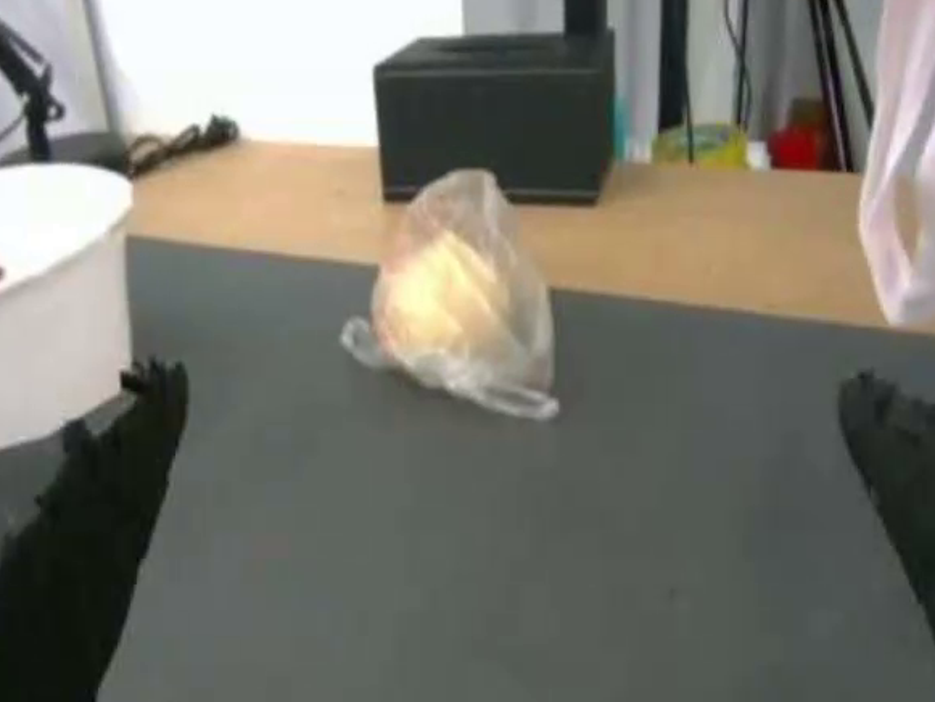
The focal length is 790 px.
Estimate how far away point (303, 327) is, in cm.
55.1
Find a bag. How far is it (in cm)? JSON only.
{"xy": [459, 300], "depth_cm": 44.4}
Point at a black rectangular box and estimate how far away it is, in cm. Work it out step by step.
Location: (518, 103)
Edges: (378, 117), (613, 117)
Apparent span = 613 - 378 = 235 px
True span ~ 21.1 cm
Distance = focal length * true span / apparent span = 790 * 21.1 / 235 = 70.9 cm
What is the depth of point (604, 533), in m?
0.36
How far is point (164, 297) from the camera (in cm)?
61.3
